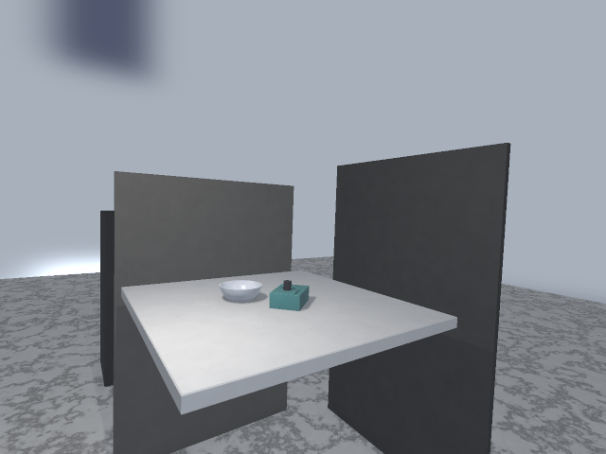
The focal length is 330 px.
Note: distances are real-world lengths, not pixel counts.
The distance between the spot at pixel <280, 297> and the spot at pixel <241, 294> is 11.0cm.
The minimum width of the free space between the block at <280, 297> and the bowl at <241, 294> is 4.3cm.
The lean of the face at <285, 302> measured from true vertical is 0°.
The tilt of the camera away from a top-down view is 87°.
